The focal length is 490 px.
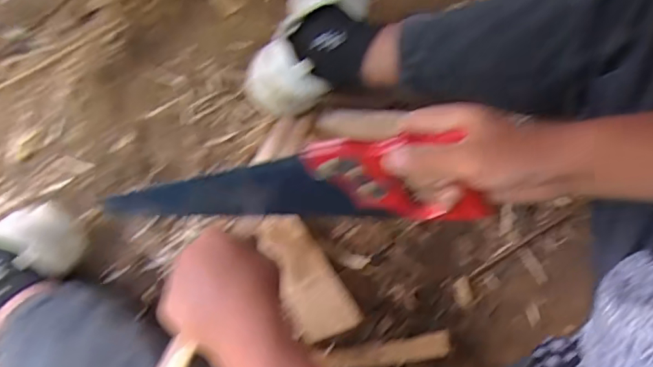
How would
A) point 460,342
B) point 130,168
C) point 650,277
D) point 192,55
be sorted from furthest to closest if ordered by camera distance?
1. point 192,55
2. point 130,168
3. point 460,342
4. point 650,277

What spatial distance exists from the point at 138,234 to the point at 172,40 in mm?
367

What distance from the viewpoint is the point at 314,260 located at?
558mm

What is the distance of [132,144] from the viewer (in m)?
0.707

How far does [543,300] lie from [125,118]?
0.620 meters

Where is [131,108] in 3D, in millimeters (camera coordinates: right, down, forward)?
(-297, -115, 752)

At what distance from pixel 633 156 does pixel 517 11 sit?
0.862 ft

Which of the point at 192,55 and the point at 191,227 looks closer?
the point at 191,227

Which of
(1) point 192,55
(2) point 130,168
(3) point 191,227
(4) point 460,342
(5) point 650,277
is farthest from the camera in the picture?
(1) point 192,55

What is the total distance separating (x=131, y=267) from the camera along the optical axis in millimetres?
624

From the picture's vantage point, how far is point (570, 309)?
0.558m

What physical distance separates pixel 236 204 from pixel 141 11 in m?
0.487

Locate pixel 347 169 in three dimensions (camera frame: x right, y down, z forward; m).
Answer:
(0.018, -0.012, 0.418)

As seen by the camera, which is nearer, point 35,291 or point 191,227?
point 35,291

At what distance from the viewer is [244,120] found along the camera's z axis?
70.7 centimetres

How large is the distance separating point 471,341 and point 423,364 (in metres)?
0.061

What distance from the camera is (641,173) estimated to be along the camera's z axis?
1.126 feet

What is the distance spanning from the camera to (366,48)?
59.2cm

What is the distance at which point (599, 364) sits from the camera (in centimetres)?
32.4

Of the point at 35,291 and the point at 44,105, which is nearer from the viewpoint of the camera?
the point at 35,291

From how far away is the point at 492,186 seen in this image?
36.4cm

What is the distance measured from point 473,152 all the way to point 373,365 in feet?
0.899

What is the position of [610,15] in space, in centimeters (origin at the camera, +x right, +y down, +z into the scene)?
(29.4, -17.4, 51.1)
